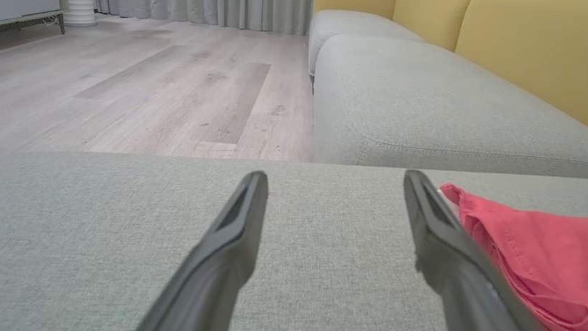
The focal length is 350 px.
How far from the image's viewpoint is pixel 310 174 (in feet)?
1.20

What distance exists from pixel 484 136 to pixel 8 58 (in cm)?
230.8

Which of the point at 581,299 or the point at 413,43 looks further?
the point at 413,43

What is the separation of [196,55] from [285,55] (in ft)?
2.07

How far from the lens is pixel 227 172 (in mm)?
356

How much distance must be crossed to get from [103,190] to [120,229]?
0.07m

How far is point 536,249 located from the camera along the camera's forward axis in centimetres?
19.3

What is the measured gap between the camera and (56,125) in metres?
1.25

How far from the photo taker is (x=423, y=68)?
0.88m

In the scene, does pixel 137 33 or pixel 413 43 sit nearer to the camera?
pixel 413 43

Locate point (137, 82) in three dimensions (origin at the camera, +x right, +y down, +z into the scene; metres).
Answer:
(-0.745, -0.400, 1.735)

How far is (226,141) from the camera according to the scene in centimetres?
125.2

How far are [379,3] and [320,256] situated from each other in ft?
8.70

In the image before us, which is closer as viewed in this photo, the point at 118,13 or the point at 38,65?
the point at 38,65

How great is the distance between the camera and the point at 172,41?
2.64m

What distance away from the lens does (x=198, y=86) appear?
5.770 ft

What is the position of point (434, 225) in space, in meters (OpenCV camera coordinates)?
(0.032, 0.014, 0.077)

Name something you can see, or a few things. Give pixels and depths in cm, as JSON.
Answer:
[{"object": "garment", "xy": [562, 267], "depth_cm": 18.8}]
